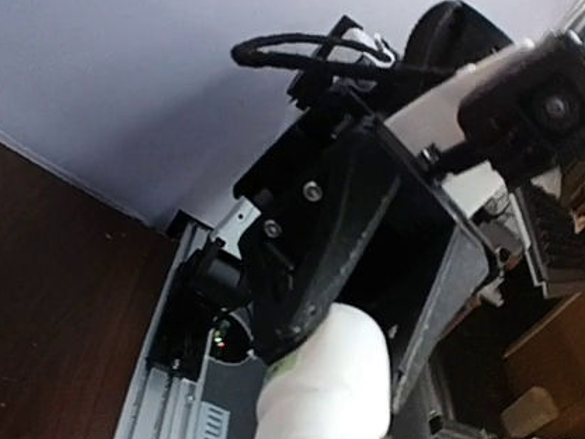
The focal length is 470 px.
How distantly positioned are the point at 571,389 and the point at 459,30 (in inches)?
107.04

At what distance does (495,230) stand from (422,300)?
0.704m

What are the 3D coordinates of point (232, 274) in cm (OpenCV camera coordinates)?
(-6.9, 6.3, 53.8)

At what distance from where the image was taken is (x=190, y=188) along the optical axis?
0.762 m

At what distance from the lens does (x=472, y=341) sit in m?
2.740

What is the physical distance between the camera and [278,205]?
16.6cm

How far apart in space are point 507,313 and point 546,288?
3.092m

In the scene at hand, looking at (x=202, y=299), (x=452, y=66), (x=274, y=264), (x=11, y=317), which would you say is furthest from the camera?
(x=202, y=299)

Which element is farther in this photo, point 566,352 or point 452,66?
point 566,352

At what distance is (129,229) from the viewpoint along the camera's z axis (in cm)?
70.5

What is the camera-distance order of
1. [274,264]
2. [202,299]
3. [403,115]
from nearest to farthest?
[274,264]
[403,115]
[202,299]

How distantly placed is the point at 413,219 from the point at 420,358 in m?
0.057

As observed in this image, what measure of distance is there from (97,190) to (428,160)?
0.712 metres

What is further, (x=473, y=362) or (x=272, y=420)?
(x=473, y=362)

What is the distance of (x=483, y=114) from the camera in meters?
0.138

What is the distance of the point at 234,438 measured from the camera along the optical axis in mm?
530

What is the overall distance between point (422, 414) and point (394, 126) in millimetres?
713

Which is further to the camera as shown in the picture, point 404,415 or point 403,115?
point 404,415

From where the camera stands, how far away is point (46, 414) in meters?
0.418

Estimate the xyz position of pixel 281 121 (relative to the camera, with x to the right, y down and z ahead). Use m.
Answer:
(-0.017, -0.147, 0.699)

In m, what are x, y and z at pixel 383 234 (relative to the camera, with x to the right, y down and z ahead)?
(0.033, 0.006, 0.169)

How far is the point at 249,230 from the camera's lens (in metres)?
0.173

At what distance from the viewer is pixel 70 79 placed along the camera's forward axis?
66.7 cm
